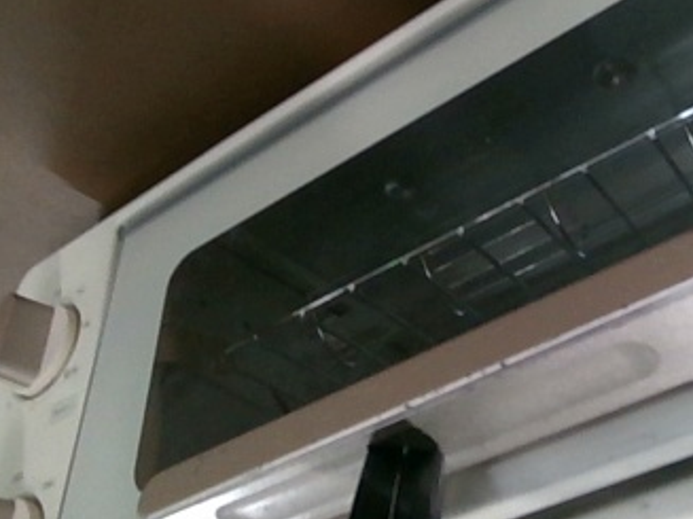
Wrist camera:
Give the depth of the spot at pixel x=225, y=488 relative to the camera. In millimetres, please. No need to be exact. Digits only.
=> 172
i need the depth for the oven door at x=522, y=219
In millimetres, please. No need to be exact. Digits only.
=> 210
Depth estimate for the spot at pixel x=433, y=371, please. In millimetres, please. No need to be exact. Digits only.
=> 149
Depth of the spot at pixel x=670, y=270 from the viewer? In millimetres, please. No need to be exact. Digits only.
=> 126
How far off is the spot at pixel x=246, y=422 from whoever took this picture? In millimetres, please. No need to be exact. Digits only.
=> 239
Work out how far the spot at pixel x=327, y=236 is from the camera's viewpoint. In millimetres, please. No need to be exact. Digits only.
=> 256
